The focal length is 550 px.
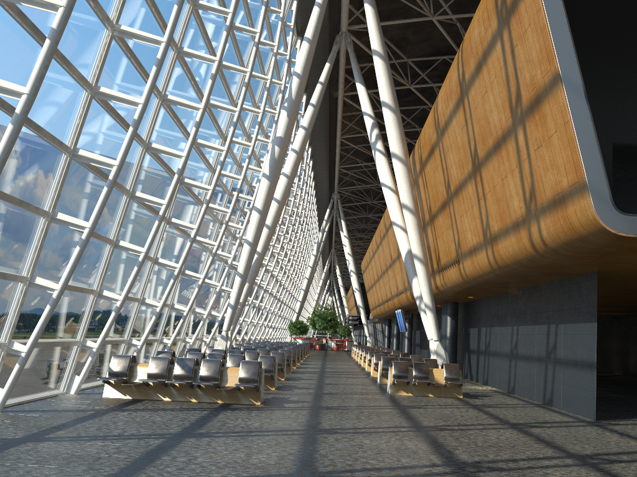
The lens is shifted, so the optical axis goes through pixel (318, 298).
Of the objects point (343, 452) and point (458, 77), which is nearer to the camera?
point (343, 452)

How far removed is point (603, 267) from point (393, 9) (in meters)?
20.4

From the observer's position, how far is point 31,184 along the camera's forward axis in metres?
8.41

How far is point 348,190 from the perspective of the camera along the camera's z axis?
5674cm

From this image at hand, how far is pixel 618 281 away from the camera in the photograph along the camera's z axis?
503 inches

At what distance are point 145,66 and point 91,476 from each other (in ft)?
27.9

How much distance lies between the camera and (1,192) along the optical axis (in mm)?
7666

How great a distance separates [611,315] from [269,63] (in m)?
19.6

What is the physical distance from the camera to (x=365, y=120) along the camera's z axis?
2246 cm

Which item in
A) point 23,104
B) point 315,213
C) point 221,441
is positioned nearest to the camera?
point 23,104

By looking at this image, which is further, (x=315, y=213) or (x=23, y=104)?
(x=315, y=213)

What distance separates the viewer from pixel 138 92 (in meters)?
10.9

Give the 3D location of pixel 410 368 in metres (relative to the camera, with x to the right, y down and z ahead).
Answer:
(2.46, 1.89, 14.63)

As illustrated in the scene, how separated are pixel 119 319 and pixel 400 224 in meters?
11.5

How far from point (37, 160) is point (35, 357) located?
12.2 ft

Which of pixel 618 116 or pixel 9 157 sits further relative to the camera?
pixel 618 116

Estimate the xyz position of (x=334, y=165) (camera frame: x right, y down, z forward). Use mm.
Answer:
(1291, -10390, 42962)

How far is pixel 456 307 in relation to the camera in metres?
22.2

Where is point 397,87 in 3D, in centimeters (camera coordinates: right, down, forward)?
(437, -1160, 3024)

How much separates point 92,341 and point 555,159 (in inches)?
390

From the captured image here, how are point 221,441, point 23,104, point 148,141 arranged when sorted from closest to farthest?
point 23,104
point 221,441
point 148,141

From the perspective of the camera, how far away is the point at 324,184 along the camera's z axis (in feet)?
151

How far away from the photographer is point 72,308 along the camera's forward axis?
429 inches
